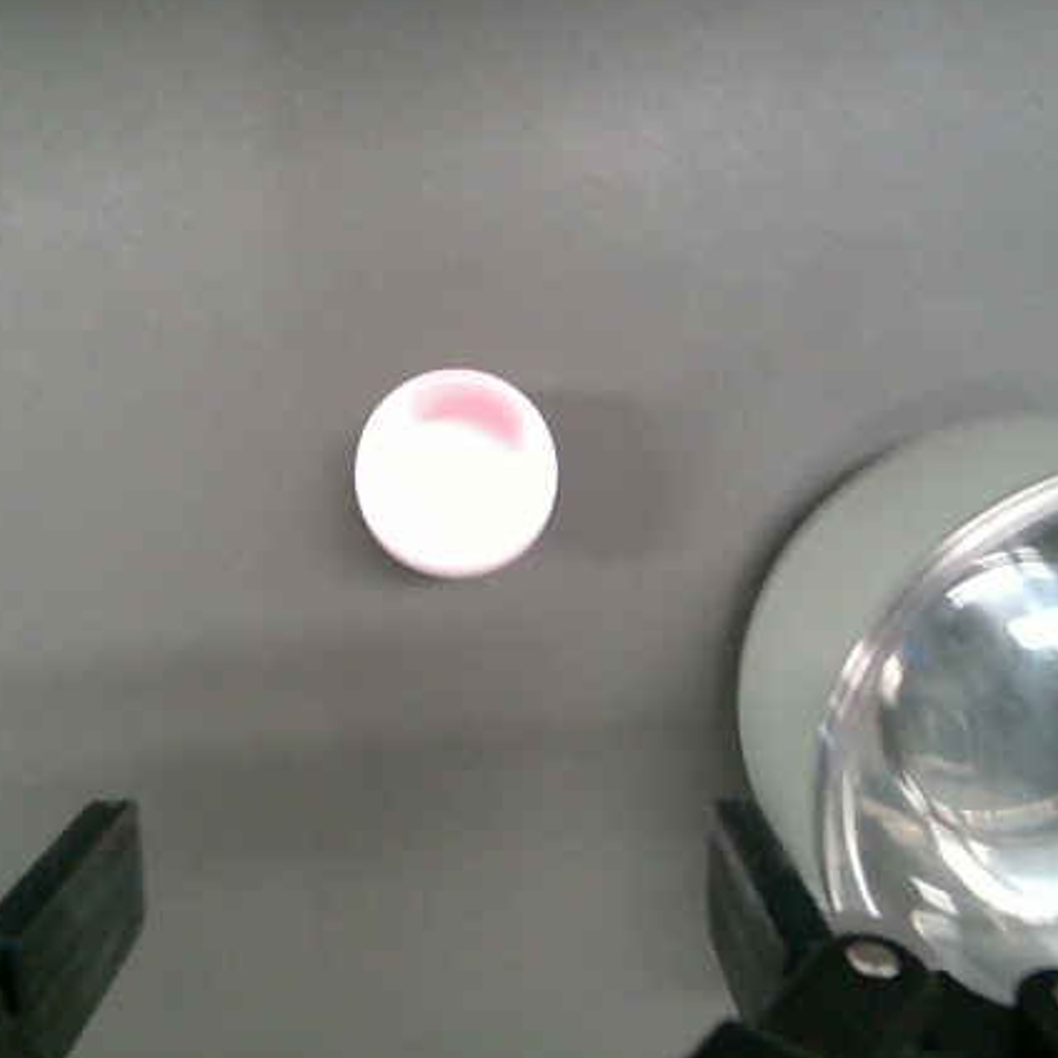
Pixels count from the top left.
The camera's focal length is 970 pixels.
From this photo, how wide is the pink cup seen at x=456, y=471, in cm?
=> About 8.8 centimetres, judging by the image.
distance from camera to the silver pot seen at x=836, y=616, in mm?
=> Its depth is about 361 millimetres.
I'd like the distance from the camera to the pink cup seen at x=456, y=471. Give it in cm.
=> It's about 44.0 centimetres away.
